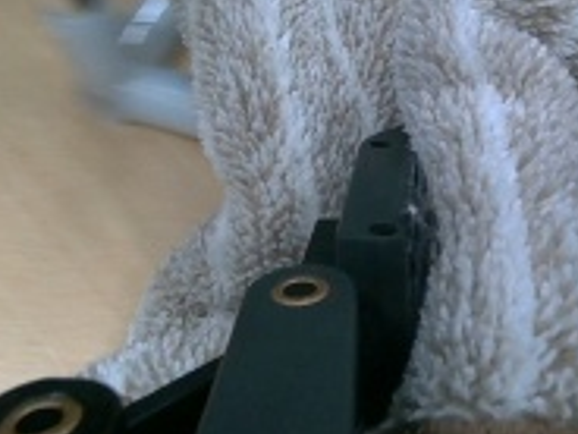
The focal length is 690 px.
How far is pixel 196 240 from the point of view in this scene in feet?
0.35

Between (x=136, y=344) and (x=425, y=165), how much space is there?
0.146ft

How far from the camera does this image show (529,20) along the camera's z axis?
0.306 feet

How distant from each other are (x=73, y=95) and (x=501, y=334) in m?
0.11

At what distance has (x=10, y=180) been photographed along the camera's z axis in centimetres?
14.0

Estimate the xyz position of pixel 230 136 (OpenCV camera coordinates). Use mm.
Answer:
(-8, -12, 104)

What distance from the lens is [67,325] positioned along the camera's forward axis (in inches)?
4.89

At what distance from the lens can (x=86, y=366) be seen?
0.358 feet

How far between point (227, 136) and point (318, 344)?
0.154 ft

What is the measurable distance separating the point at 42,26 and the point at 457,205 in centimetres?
11.4

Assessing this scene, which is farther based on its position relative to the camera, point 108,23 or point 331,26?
point 108,23

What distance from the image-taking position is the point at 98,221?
13.4cm

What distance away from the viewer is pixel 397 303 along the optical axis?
0.08 meters

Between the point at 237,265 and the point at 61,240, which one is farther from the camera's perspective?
the point at 61,240

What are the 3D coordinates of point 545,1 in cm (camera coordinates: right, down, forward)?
(3.7, -3.1, 9.2)

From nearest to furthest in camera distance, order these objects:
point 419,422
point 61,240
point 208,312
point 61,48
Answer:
point 419,422 < point 208,312 < point 61,240 < point 61,48

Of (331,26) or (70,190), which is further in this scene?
(70,190)

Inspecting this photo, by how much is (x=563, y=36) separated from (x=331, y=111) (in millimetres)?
36

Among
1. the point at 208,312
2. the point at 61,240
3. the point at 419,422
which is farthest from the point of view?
the point at 61,240

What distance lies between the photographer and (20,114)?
5.82 inches

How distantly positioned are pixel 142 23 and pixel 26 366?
7.0 cm

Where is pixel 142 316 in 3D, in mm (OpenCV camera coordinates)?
(-19, 13, 101)

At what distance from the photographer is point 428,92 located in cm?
9.2
